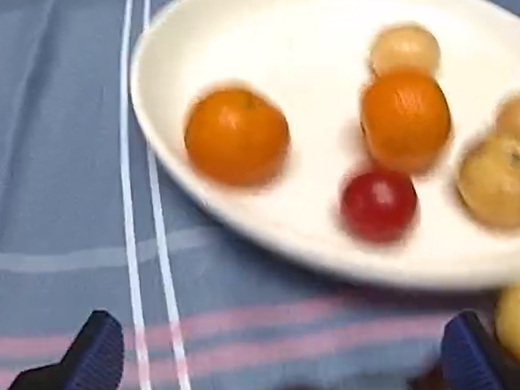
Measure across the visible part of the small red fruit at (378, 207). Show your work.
True span ≈ 3.0 cm
Endpoints: (340, 200), (416, 214)
Apparent span = √((416 - 340)² + (214 - 200)²) = 77 px
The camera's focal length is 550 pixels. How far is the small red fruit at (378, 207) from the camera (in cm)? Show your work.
Distance = focal length · true span / apparent span = 550 · 3.0 / 77 = 21.4 cm
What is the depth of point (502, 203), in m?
0.21
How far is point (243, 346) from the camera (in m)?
0.19
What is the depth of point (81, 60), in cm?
30.2
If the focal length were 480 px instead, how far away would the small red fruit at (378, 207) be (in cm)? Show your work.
Distance = focal length · true span / apparent span = 480 · 3.0 / 77 = 18.7 cm
